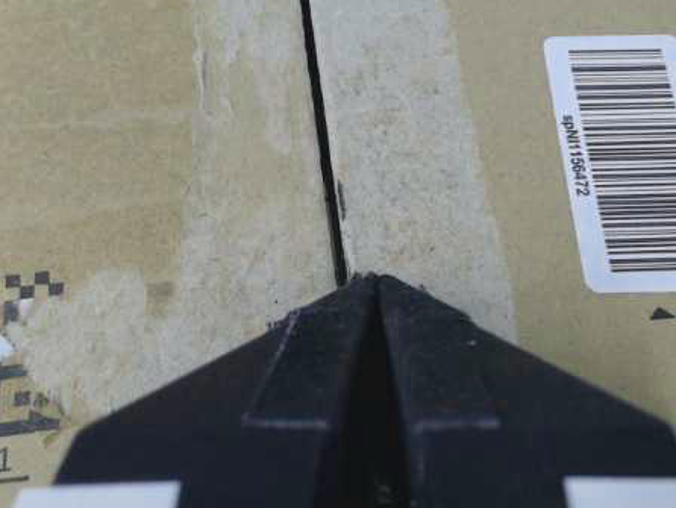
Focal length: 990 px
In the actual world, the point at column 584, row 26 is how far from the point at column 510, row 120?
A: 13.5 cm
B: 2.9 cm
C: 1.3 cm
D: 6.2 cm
B: 2.9 cm

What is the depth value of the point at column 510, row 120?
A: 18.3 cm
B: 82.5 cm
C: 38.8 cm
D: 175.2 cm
A: 18.3 cm

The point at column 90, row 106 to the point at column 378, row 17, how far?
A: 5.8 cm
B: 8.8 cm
A: 5.8 cm

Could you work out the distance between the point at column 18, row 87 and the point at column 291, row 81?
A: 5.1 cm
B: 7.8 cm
A: 5.1 cm

